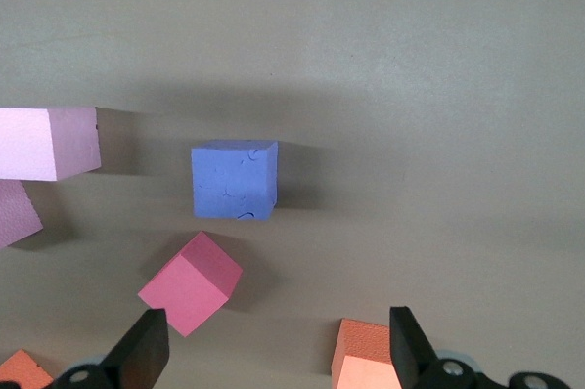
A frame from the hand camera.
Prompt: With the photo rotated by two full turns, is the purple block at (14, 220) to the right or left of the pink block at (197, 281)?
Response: left

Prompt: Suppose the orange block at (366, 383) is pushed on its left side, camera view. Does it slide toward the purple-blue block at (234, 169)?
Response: no

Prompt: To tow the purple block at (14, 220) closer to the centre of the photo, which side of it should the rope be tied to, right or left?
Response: right

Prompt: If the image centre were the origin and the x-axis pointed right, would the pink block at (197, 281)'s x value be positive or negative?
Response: negative

